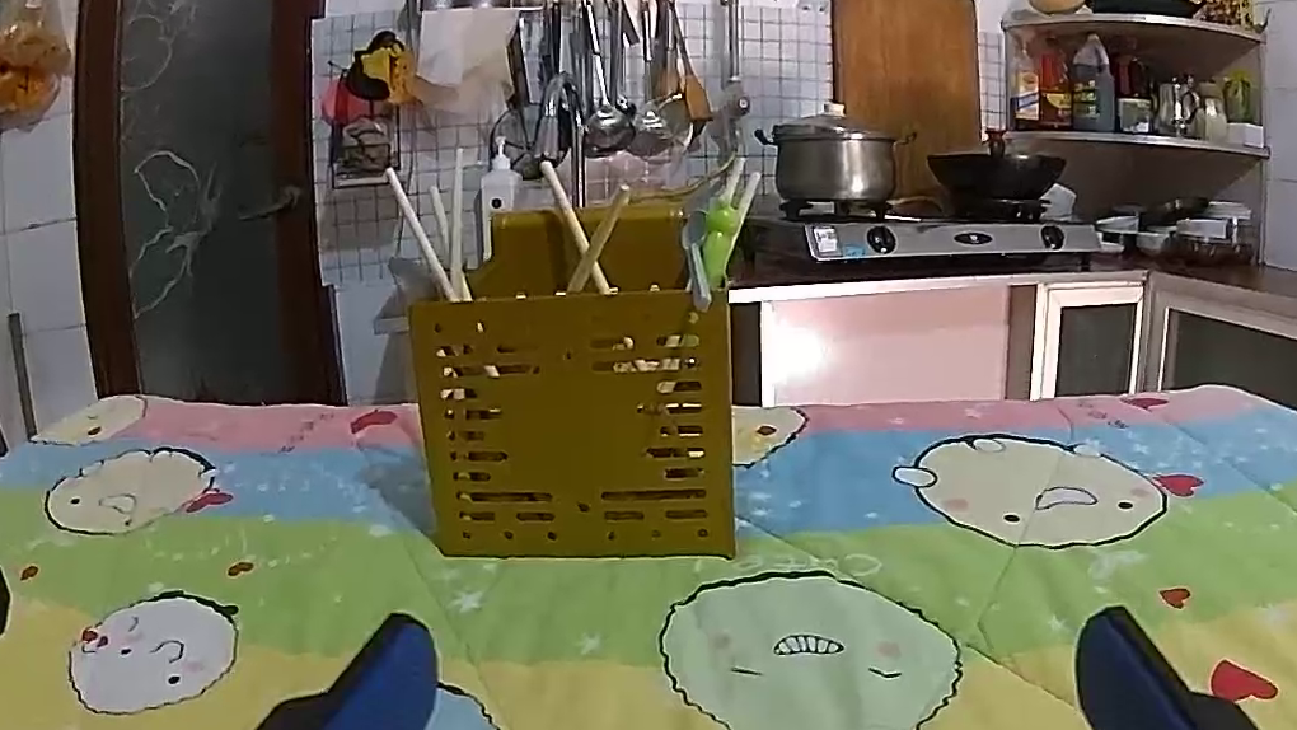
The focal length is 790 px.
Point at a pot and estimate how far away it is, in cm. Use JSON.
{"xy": [829, 160], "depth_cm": 146.2}
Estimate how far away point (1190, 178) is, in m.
1.96
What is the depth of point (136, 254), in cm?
136.2
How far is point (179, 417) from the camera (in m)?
0.55
